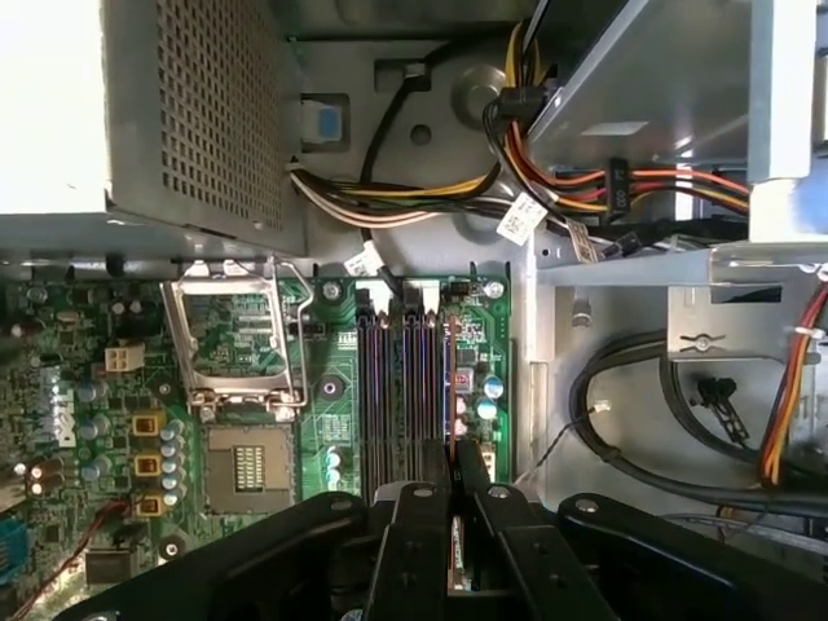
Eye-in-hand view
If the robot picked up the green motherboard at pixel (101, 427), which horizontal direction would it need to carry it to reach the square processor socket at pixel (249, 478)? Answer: Right
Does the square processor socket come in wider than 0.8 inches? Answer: Yes
